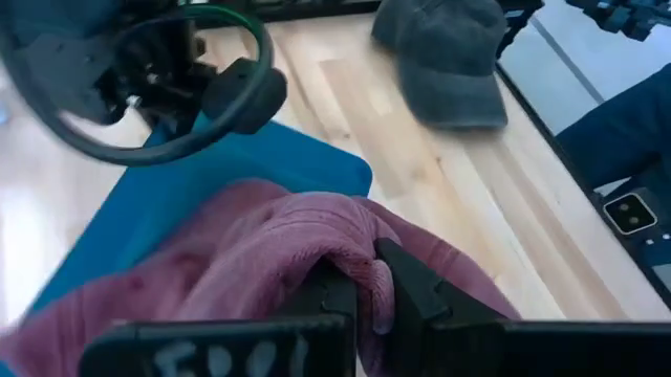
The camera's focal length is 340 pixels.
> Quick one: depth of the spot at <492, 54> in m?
~0.453 meters.
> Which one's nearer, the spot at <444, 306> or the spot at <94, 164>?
The spot at <444, 306>.
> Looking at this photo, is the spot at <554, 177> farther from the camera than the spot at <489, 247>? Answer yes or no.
Yes.
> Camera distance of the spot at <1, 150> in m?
~0.321 meters.
